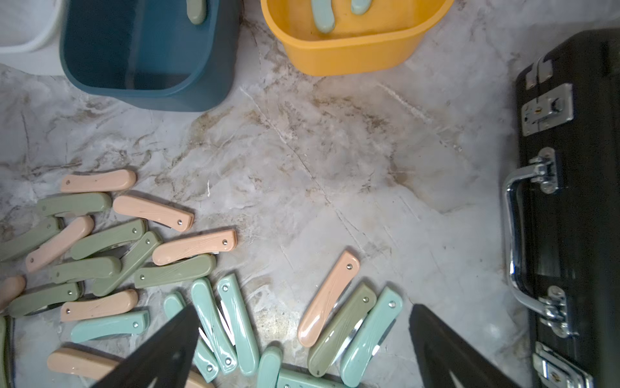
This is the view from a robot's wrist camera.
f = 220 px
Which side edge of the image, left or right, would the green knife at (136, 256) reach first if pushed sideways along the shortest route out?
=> left
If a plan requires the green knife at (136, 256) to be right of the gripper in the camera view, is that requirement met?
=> no
